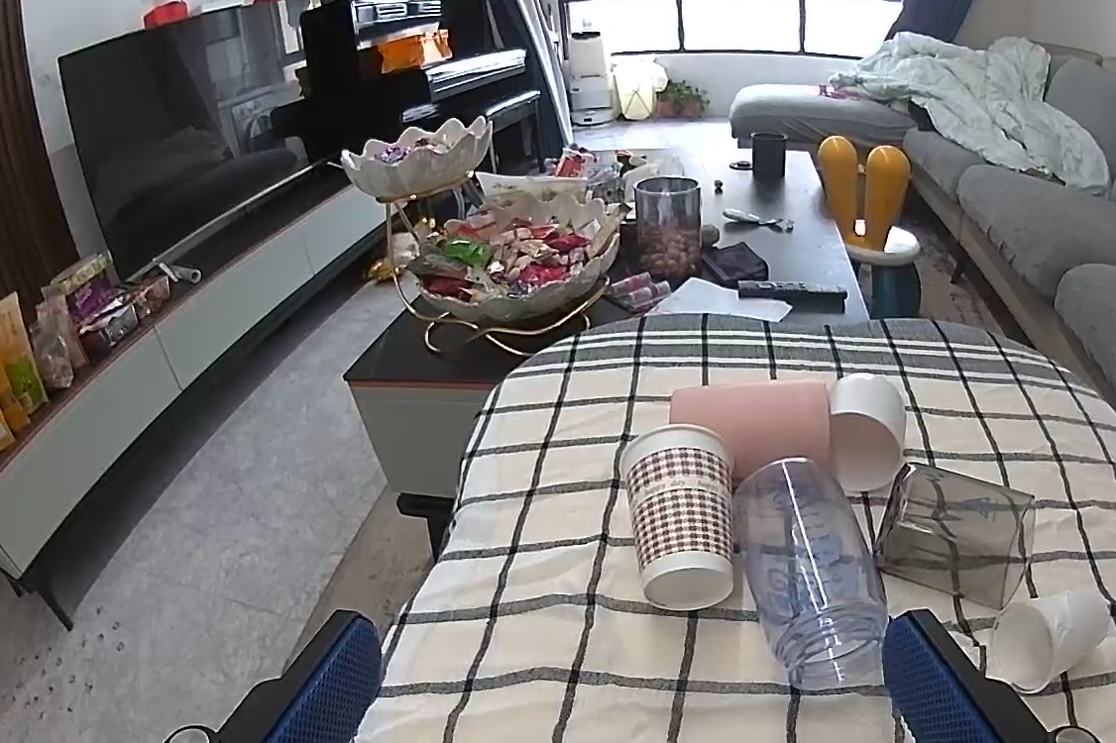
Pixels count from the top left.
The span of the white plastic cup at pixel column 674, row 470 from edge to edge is 2 in.
